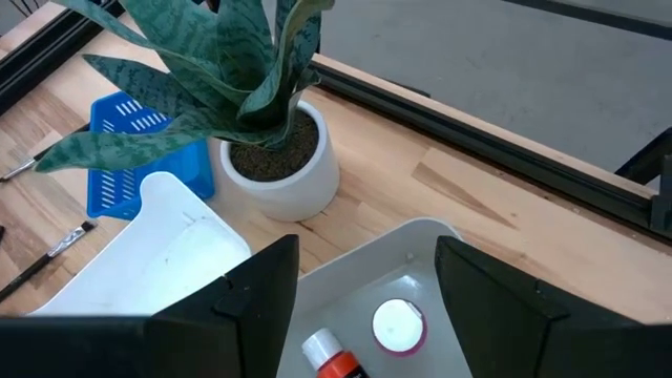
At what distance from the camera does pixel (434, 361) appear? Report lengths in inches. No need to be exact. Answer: 10 inches
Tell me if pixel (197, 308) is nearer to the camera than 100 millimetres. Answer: yes
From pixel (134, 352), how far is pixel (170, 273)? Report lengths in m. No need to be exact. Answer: 0.33 metres
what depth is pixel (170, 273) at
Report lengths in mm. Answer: 331 millimetres
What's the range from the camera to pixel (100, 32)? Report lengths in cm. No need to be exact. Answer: 54 centimetres
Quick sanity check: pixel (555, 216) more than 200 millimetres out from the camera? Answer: yes
